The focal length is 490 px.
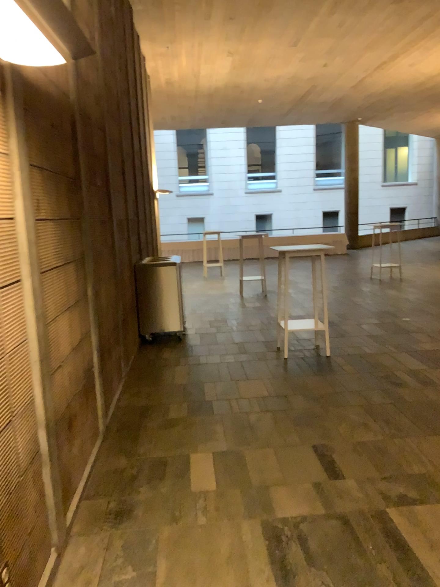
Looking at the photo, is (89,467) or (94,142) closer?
(89,467)

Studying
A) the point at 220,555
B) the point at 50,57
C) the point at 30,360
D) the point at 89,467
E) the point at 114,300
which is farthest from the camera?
the point at 114,300

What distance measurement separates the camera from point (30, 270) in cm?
204

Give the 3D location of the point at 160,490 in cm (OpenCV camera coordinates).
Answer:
(-34, 117, 282)

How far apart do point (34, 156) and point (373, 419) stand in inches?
113

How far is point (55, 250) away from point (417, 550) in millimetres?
2266

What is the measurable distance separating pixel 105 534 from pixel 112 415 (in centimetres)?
153

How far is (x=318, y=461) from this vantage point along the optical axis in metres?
3.05

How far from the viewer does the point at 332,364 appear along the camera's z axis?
16.0ft

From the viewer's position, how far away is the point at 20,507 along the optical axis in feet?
6.20

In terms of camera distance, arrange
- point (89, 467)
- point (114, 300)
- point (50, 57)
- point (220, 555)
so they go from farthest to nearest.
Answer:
1. point (114, 300)
2. point (89, 467)
3. point (220, 555)
4. point (50, 57)

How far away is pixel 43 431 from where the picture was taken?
84.2 inches

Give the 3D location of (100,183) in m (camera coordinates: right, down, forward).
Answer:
(-0.98, -0.86, 4.06)

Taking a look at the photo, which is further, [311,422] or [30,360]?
[311,422]

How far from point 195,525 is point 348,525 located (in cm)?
77

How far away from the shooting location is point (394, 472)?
2871 mm

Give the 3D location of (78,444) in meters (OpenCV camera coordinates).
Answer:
(-0.83, 0.93, 2.90)

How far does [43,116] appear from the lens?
2.47 metres

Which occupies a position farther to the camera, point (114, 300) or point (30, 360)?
point (114, 300)

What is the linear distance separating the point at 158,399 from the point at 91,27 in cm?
323

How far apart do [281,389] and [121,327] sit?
5.47 ft

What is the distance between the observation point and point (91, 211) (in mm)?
3602

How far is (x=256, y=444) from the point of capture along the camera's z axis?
3312 mm
